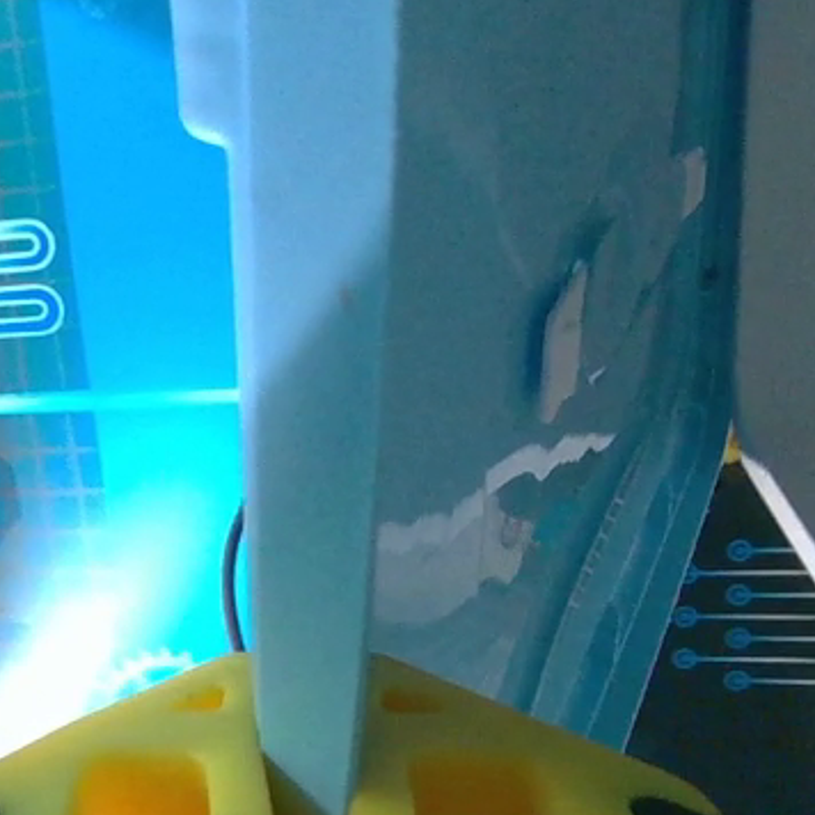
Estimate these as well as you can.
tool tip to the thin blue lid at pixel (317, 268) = 57mm
